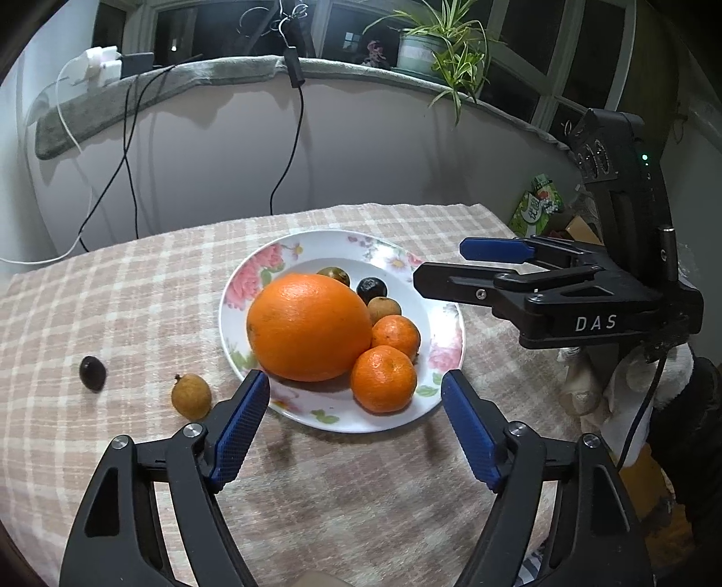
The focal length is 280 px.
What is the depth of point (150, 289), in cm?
20.5
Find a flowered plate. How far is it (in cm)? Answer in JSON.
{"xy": [327, 406], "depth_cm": 15.0}
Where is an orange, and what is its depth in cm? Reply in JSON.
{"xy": [307, 324], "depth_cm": 13.7}
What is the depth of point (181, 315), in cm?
19.6
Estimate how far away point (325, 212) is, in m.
0.335
